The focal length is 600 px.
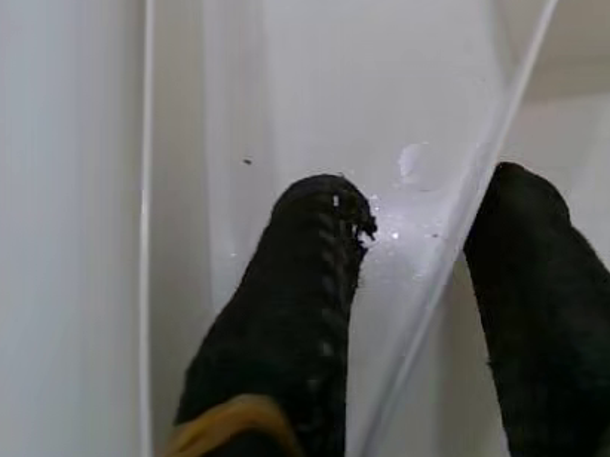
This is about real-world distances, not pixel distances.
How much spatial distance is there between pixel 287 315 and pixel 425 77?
0.280ft

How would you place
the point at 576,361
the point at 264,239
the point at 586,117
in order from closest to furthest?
the point at 576,361 < the point at 264,239 < the point at 586,117

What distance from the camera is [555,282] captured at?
0.065 metres

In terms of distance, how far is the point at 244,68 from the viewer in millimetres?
137

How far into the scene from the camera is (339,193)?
8.8 cm

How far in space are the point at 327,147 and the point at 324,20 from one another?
0.032m

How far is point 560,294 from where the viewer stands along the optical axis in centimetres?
6.4

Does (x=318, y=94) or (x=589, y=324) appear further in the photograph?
(x=318, y=94)

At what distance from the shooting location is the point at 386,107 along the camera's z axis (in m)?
0.131

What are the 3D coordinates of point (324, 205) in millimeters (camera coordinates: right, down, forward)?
(3, -3, 84)

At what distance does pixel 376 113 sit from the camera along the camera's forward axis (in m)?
0.131

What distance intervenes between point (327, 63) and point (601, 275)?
85 millimetres

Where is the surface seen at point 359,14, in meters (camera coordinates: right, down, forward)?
(0.013, -0.050, 0.137)

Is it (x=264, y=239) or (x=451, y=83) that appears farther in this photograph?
(x=451, y=83)

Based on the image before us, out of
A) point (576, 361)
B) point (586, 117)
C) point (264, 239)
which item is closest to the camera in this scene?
point (576, 361)

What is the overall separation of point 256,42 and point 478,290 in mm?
83

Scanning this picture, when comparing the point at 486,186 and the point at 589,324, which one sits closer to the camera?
the point at 589,324

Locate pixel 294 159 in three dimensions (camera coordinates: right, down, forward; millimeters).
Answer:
(-2, -15, 128)

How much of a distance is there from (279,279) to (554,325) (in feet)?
0.098

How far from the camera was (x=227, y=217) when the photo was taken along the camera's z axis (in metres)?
0.123

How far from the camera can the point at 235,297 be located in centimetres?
7.2

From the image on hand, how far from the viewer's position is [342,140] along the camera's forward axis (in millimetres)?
130

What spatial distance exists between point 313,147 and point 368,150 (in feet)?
0.040
